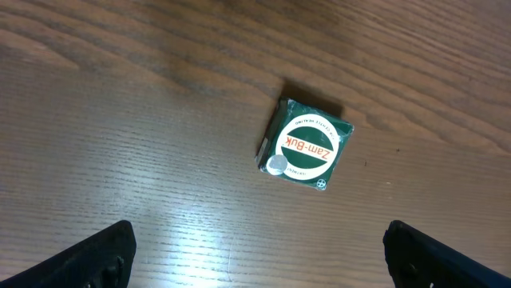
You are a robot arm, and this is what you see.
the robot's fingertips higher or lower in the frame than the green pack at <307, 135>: Lower
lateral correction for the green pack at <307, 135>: Right
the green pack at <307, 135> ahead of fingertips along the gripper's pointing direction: 5 inches
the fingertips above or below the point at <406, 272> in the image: Above
